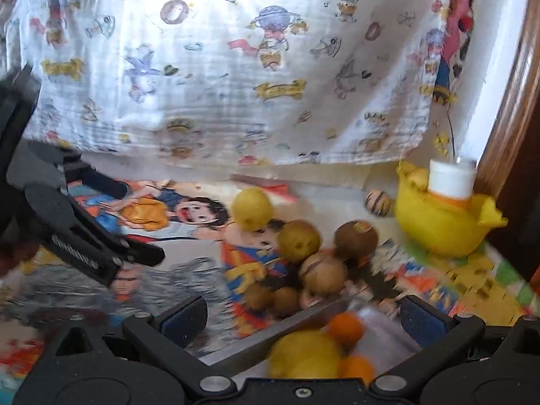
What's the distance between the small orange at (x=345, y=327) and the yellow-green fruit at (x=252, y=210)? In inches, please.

Approx. 7.5 inches

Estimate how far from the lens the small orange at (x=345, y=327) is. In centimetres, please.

Approx. 26.3 centimetres

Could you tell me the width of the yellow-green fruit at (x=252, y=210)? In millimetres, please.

Approx. 53 millimetres

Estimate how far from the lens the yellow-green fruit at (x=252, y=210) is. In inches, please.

Approx. 14.8 inches

